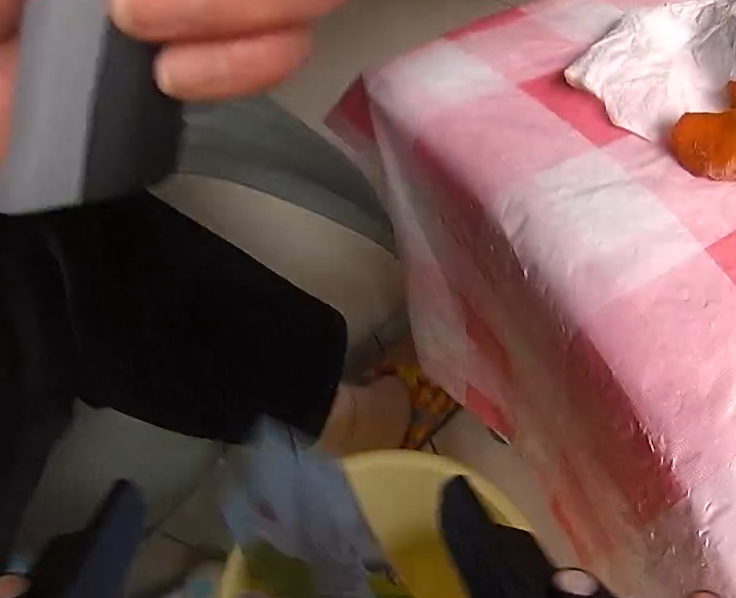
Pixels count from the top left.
> I wonder if the spot at (x=696, y=362) is further away from the camera than the spot at (x=602, y=207). Answer yes or no.
no
> closest to cam between the spot at (x=670, y=348) and the spot at (x=566, y=585)?
the spot at (x=566, y=585)
> Give me the range from the camera to the spot at (x=47, y=63). Use inches.
roughly 2.8 inches
> Estimate depth: the spot at (x=564, y=361). Use inches.
roughly 5.9 inches
